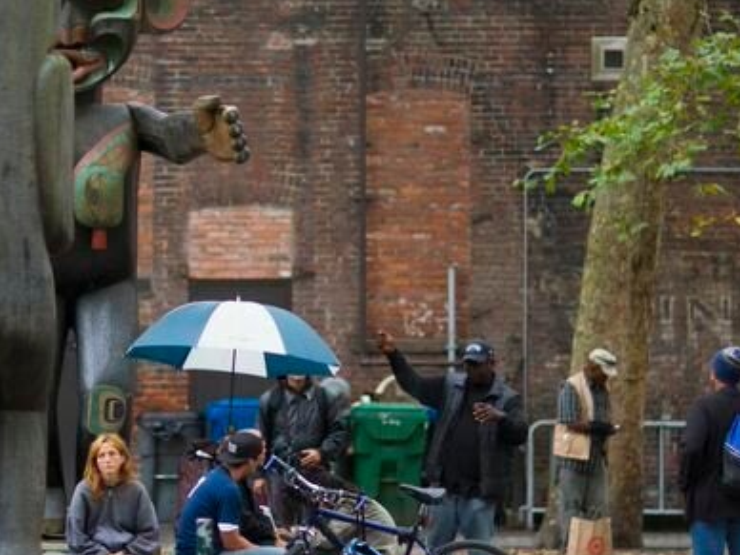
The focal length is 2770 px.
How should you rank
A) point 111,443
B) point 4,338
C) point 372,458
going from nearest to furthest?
point 4,338, point 111,443, point 372,458

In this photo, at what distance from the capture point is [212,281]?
27897 millimetres

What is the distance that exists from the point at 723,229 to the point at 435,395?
922 centimetres

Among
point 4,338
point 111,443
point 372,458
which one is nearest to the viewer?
point 4,338

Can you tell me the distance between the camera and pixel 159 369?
2783 cm

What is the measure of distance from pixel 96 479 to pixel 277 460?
118 inches

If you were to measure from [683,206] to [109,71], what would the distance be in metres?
13.6

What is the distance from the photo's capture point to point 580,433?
22.3m

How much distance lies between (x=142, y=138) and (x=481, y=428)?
184 inches

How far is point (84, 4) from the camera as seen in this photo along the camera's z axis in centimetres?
1528

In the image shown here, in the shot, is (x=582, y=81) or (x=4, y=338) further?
(x=582, y=81)

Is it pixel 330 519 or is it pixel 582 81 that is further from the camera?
pixel 582 81

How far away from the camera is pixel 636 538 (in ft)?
81.3

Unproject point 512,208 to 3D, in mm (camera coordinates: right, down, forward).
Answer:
(1438, -696, 28092)

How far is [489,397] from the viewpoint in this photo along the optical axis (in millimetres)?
19256

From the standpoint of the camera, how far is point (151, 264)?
27793 mm

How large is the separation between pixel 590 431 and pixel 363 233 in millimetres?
6207

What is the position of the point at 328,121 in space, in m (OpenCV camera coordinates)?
(-0.42, -1.59, 28.03)

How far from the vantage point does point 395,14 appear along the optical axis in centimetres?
2814

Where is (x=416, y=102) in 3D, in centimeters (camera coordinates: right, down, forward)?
(47, -178, 2813)

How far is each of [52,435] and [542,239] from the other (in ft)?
42.8

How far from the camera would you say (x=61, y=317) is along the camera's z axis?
15102 mm

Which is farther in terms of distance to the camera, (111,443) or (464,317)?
(464,317)
